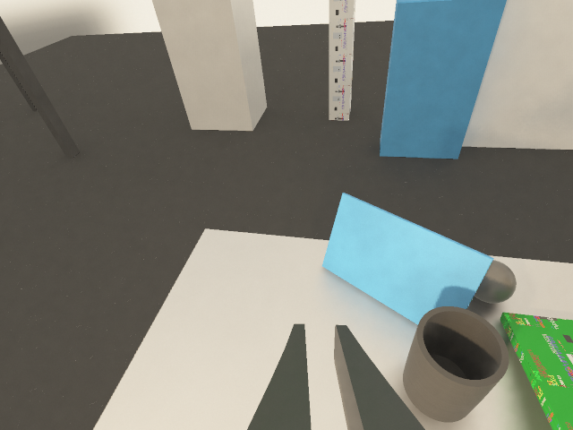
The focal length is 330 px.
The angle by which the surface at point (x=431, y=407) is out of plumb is 1 deg.
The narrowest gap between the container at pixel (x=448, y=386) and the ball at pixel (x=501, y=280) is 6.7 centimeters.
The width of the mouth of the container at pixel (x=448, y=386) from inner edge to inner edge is 5.0 centimeters.
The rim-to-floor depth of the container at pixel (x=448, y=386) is 7.0 centimeters.
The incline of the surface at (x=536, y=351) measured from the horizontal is 14 deg.
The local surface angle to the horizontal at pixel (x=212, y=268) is 0 deg.
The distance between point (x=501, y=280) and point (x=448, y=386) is 13.8 centimeters.
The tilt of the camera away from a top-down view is 48 deg.
